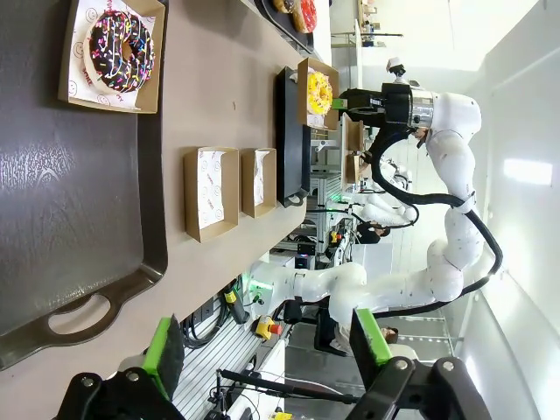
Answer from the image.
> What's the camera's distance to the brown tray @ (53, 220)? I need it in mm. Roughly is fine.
Approx. 259 mm
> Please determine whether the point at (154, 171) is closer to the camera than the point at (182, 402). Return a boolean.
True
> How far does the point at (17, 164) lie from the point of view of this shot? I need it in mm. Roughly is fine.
Approx. 214 mm
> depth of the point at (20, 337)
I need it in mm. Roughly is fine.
Approx. 211 mm
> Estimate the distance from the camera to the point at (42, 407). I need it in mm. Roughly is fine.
Approx. 223 mm
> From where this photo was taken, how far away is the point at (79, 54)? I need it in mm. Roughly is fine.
Approx. 246 mm
